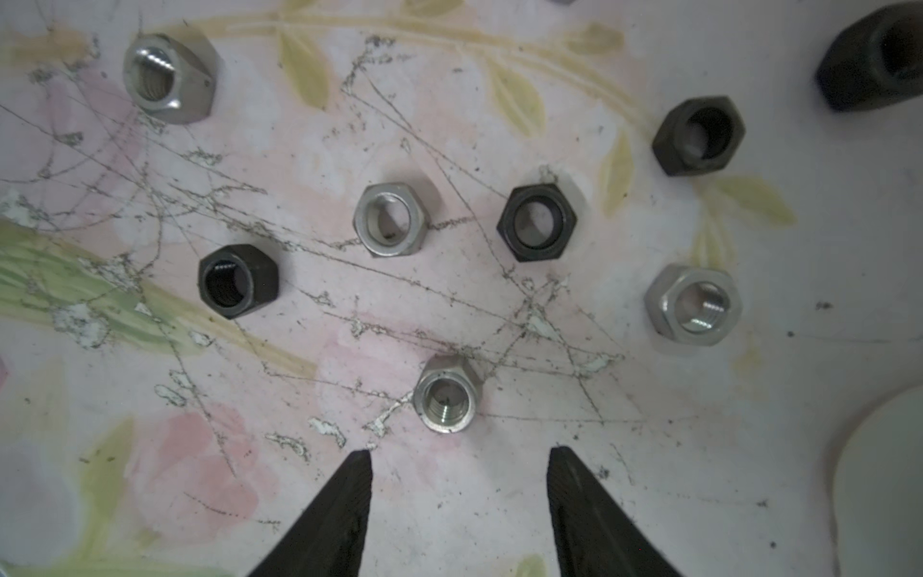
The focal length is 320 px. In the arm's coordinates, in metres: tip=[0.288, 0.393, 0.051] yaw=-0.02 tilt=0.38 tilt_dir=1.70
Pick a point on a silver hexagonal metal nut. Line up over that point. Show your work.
Silver hexagonal metal nut: at (447, 393)
Where the gripper would land: (462, 427)
Error right in the picture ~ -0.006 m
Error up in the picture ~ 0.009 m
Picture right, in the arm's axes = (cos(yaw), sin(yaw)) = (cos(-0.02), sin(-0.02)) = (1.000, -0.020)
Picture up, in the arm's axes = (-sin(yaw), cos(yaw)) = (0.020, 1.000)
Move = error right * picture right + error up * picture up = -0.006 * (1.000, -0.020) + 0.009 * (0.020, 1.000) = (-0.006, 0.009) m
New position = tip + move = (0.288, 0.393) + (-0.006, 0.009) = (0.282, 0.402) m
Length of the move = sqrt((-0.006)**2 + 0.009**2) = 0.011 m
Lined up already (within 0.02 m)? 0.011 < 0.02, so yes
